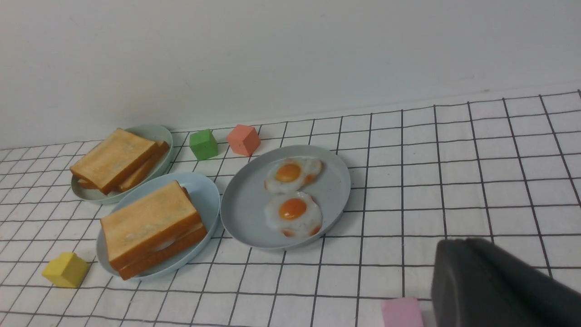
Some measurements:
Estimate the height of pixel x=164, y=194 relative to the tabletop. 4.5 cm
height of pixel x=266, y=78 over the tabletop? 7.9 cm
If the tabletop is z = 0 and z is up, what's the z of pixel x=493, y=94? 0.0 cm
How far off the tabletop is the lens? 41.8 cm
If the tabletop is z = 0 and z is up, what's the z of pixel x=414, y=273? 0.0 cm
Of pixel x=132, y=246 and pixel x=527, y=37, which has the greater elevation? pixel x=527, y=37
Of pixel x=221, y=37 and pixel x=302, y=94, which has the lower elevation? pixel x=302, y=94
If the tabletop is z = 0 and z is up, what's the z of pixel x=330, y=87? 4.7 cm
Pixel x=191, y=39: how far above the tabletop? 16.5 cm
